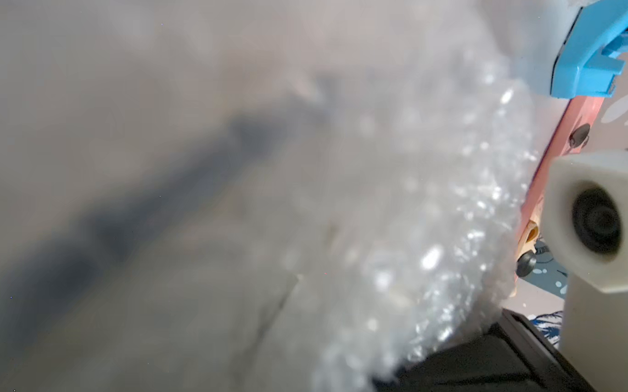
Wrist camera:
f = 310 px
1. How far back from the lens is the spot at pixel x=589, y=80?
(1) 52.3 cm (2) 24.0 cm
2
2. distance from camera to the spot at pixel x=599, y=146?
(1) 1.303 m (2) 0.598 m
2
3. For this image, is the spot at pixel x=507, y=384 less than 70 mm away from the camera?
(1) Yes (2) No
2
